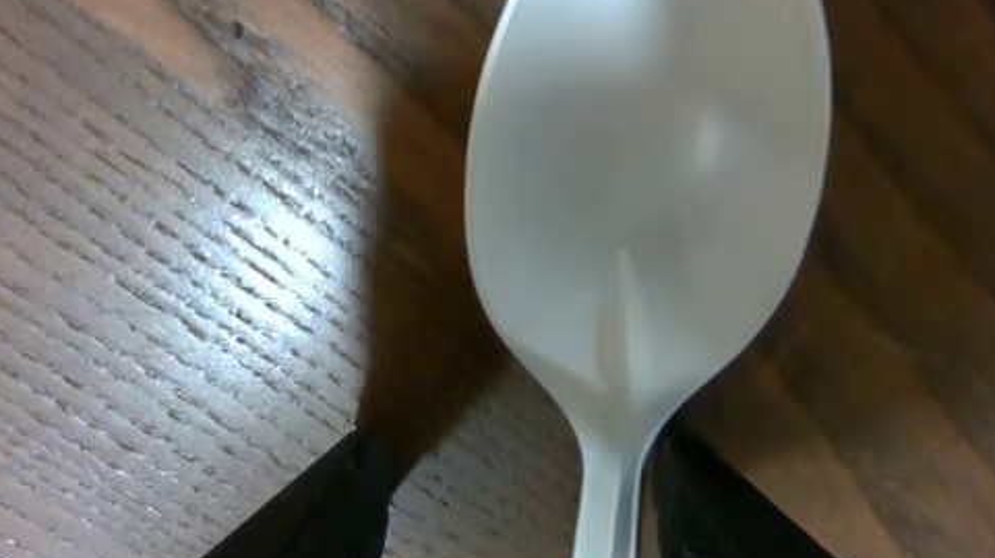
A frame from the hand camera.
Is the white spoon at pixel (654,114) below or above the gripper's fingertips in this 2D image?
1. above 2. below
1
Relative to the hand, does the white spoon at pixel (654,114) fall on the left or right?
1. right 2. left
1
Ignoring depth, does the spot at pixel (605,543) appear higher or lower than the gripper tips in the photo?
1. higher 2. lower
2
